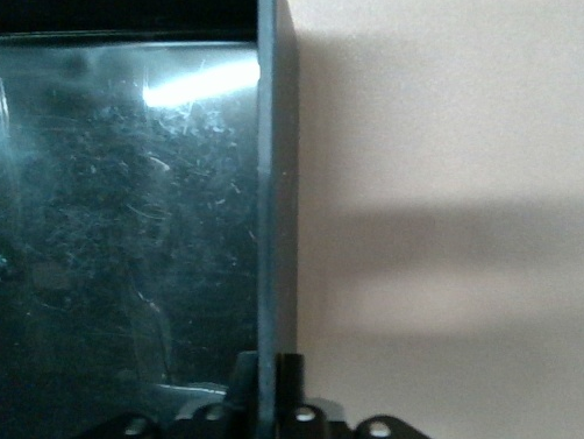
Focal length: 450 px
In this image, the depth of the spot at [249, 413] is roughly 0.127 metres.
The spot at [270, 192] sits 0.098 metres from the camera.
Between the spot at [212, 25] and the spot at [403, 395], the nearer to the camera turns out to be the spot at [212, 25].
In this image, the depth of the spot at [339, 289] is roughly 0.211 metres.
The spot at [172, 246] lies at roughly 0.213 metres from the camera.
